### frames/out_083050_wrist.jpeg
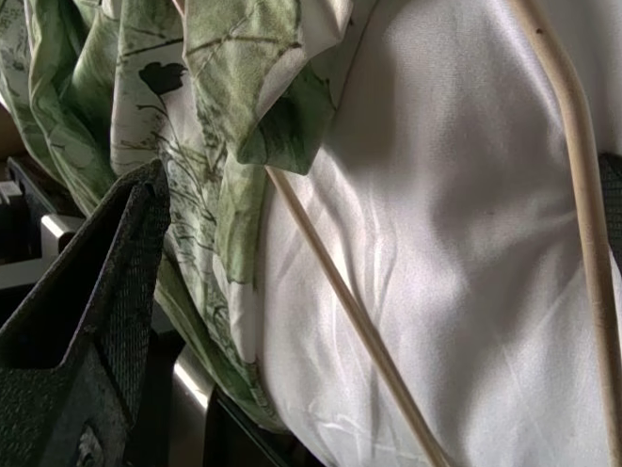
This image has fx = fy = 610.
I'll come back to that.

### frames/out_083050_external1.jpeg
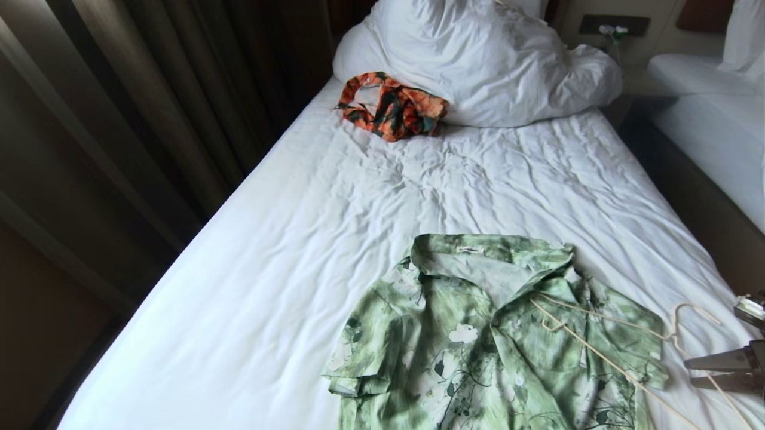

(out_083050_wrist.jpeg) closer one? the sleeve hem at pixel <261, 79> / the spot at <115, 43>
sleeve hem at pixel <261, 79>

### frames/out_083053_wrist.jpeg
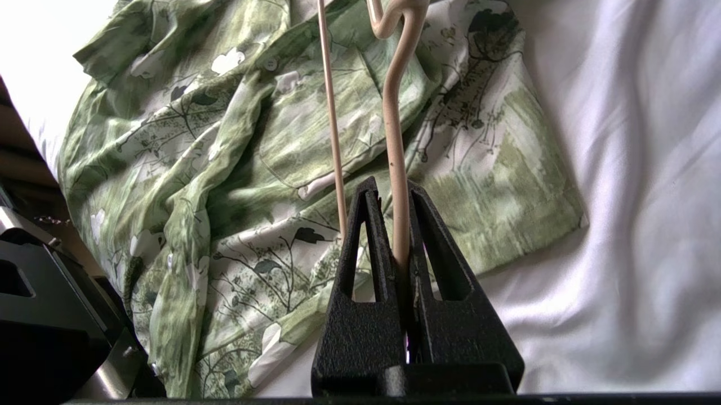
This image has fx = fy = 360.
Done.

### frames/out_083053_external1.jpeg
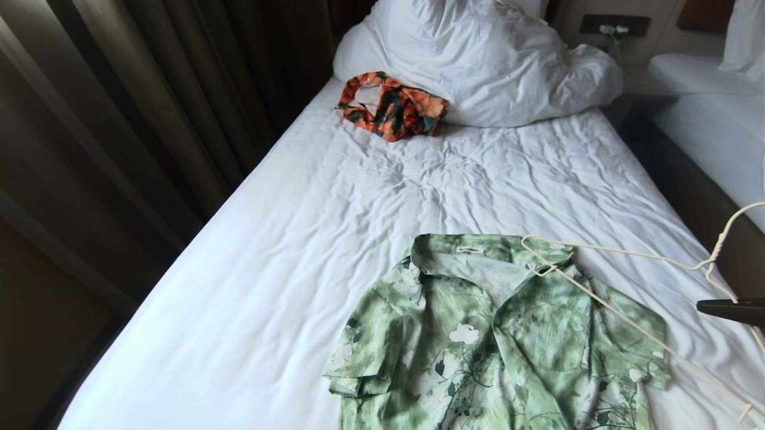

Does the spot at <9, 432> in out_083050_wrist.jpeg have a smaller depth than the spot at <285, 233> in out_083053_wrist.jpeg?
Yes

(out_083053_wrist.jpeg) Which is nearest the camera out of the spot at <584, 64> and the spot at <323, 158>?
spot at <584, 64>

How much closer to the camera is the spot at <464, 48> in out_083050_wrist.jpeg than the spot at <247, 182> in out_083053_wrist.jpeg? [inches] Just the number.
8.3

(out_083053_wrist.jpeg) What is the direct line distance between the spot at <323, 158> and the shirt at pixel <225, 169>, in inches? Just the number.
3.5

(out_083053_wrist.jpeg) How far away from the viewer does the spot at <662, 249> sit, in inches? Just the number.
7.6

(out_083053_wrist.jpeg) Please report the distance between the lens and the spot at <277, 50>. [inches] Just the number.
13.0

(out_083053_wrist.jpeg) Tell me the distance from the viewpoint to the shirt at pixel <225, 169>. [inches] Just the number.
12.2

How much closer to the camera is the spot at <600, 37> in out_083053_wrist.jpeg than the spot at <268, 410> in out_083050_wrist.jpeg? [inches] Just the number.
2.3

